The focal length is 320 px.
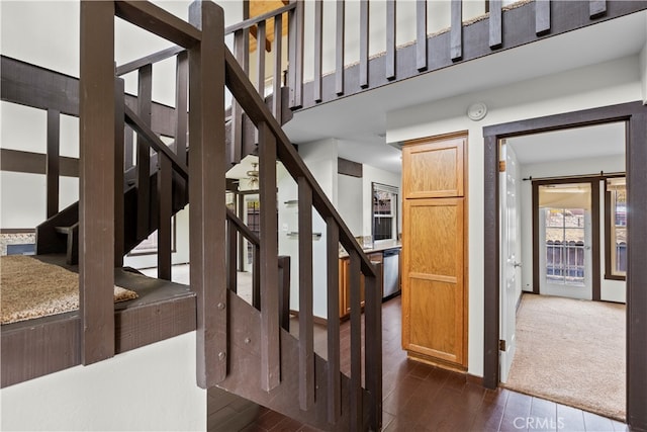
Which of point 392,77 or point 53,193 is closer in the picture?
point 53,193

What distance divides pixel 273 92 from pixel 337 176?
2.08 m

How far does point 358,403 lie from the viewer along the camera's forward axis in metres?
1.67

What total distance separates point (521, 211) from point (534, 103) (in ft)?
12.9

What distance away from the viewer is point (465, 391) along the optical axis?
98.0 inches

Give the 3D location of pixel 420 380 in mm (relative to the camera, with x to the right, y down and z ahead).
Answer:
(799, 1365, 2643)

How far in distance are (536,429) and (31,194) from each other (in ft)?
14.1

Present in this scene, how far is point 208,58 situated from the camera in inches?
33.7

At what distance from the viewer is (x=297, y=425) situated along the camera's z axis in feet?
6.88

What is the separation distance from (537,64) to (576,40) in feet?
0.89

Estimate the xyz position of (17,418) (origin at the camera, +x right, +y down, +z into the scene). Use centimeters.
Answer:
(-61, 40, 63)

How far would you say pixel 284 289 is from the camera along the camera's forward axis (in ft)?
5.57

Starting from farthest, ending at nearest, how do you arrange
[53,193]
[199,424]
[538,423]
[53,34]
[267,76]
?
1. [267,76]
2. [53,34]
3. [538,423]
4. [53,193]
5. [199,424]

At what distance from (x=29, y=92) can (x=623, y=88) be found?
327 cm

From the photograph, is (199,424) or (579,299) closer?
(199,424)

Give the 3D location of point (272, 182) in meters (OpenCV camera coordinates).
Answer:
(-0.17, -0.11, 1.09)

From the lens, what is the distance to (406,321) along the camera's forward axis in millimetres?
2992

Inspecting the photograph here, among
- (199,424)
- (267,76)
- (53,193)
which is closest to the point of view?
(199,424)

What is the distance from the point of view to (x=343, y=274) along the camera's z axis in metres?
4.00

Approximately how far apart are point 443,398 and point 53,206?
2.74 metres

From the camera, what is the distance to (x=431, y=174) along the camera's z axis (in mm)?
2834

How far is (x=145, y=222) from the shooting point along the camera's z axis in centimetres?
154
